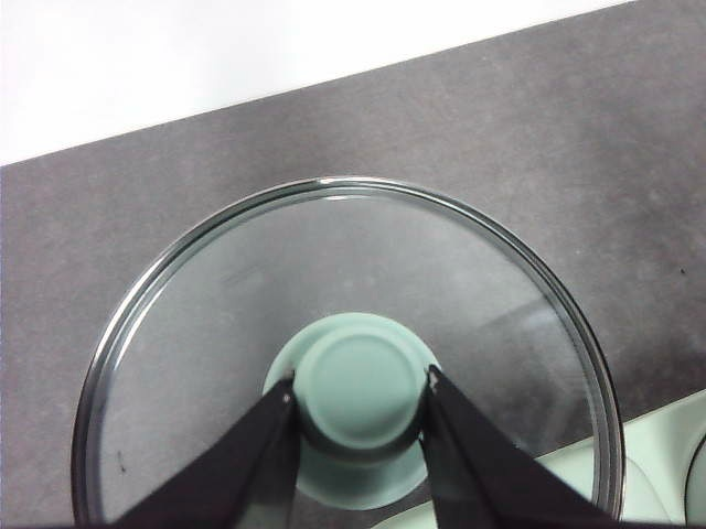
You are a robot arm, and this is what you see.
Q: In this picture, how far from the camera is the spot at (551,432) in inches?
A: Approx. 13.7 in
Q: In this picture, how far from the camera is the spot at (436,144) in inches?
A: Approx. 18.1 in
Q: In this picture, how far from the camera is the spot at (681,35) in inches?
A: Approx. 20.6 in
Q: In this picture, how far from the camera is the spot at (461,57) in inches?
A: Approx. 19.9 in
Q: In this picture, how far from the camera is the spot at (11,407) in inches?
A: Approx. 14.1 in
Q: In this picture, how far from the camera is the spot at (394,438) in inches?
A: Approx. 4.0 in
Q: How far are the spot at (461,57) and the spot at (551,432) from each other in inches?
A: Approx. 14.2 in
